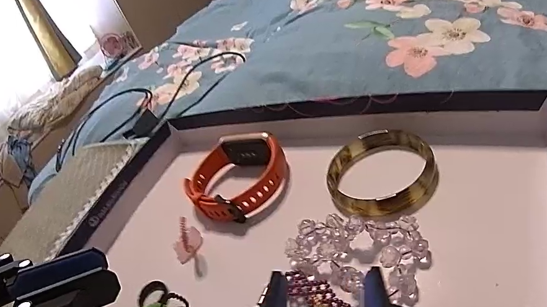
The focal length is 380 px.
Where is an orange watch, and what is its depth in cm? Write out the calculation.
Location: (259, 147)
Opposite edges: (204, 215), (274, 136)
Apparent size = √((274 - 204)² + (215 - 136)²) = 106 px
Real size ≈ 6.6 cm
Distance from the camera = focal length · real size / apparent size = 380 · 6.6 / 106 = 23.7 cm
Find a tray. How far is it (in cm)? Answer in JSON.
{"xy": [500, 228], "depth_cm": 16.5}
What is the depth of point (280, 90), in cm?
47.4
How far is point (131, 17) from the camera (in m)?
2.063
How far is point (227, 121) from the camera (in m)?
0.286
